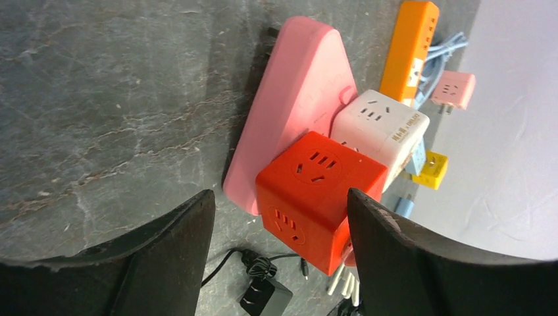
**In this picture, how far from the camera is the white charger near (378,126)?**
Approximately 7.7 in

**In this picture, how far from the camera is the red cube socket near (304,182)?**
Approximately 6.3 in

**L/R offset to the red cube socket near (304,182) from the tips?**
Right by 0.6 in

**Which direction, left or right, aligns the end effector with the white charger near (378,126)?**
Right

